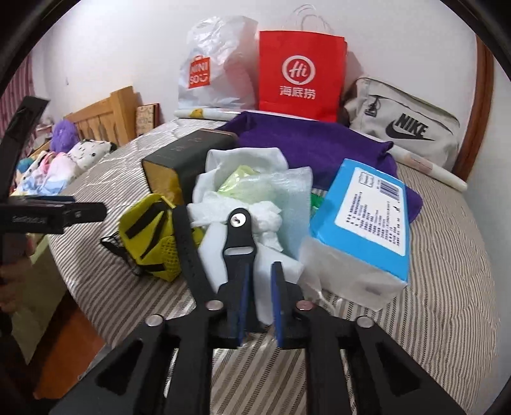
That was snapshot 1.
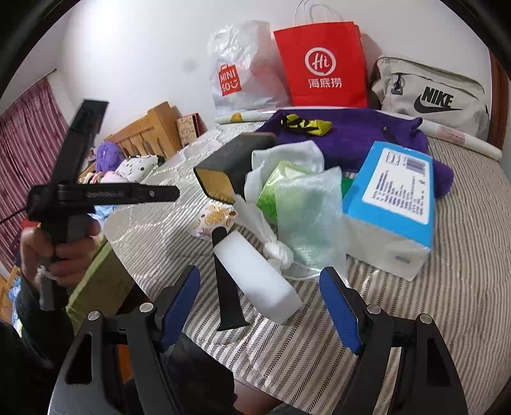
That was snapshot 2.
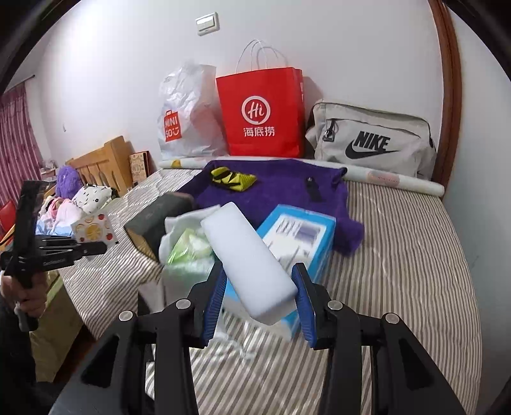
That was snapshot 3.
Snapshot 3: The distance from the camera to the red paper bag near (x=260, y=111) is 48.5 centimetres.
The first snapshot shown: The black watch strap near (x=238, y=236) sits 14.1 centimetres from the camera.
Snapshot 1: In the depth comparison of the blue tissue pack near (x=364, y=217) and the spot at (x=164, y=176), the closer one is the blue tissue pack near (x=364, y=217).
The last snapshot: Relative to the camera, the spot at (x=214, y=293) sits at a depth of 8.4 centimetres.
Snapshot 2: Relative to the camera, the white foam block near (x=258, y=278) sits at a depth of 14.1 centimetres.
